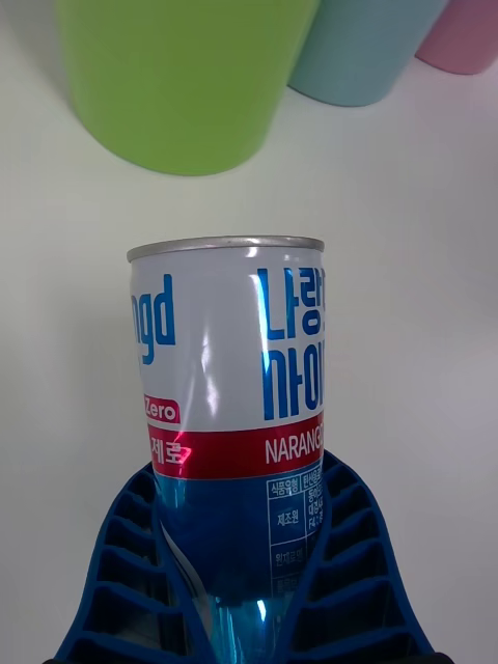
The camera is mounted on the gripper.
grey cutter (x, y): not in frame
the spot at pixel (x=184, y=334) z distance from camera (mm): 90
the spot at pixel (x=351, y=344) camera range (mm): 268
can (x, y): (x=236, y=416)
